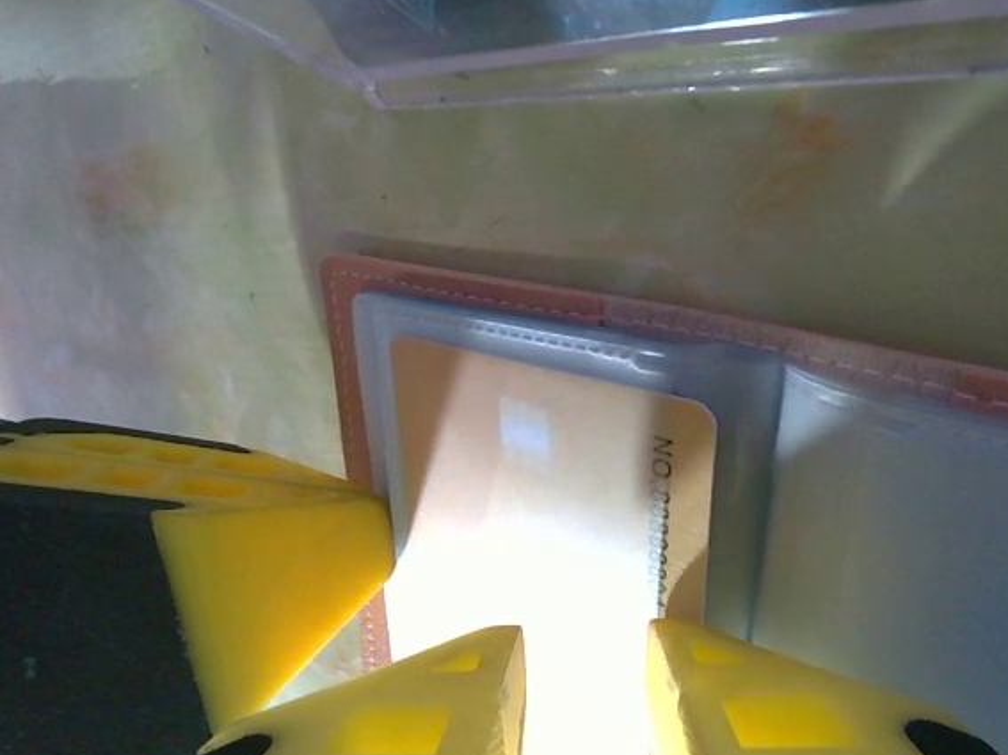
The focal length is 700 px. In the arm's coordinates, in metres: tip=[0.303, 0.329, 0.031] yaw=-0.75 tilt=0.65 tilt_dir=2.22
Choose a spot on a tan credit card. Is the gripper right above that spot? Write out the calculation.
Tan credit card: pixel (559, 485)
Going straight down, the gripper lands at: (634, 610)
Gap right in the picture ~ -0.012 m
Gap up in the picture ~ 0.017 m
Picture right, in the arm's axes = (cos(yaw), sin(yaw)) = (cos(-0.75), sin(-0.75)) = (0.732, -0.682)
Picture up, in the arm's axes = (-sin(yaw), cos(yaw)) = (0.682, 0.732)
Move = gap right * picture right + gap up * picture up = -0.012 * (0.732, -0.682) + 0.017 * (0.682, 0.732) = (0.003, 0.021) m
New position = tip + move = (0.303, 0.329) + (0.003, 0.021) = (0.306, 0.350) m
Length of the move = sqrt(0.003**2 + 0.021**2) = 0.021 m
Lined up (within 0.02 m)? 0.021 >= 0.02, so no
